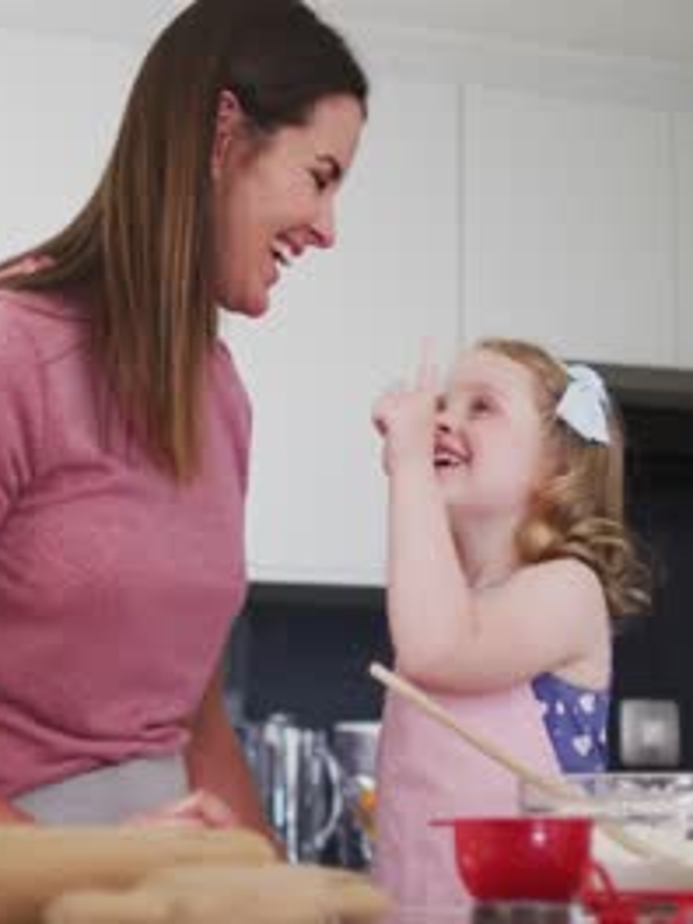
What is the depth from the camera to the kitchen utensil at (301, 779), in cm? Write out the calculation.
Edge pixels: (277, 714), (327, 860)
Physical size parallel to the image plane ~ 24.5 cm
Apparent size = sqrt((327 - 277)**2 + (860 - 714)**2) = 154 px
Focal length ~ 1940 px
Depth = focal length * physical size / apparent size = 1940 * 24.5 / 154 = 308.6 cm
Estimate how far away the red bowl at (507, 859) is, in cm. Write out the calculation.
Edge pixels: (441, 824), (591, 824)
Physical size parallel to the image plane ~ 6.3 cm
Apparent size = 591 - 441 = 150 px
Depth = focal length * physical size / apparent size = 1940 * 6.3 / 150 = 81.5 cm
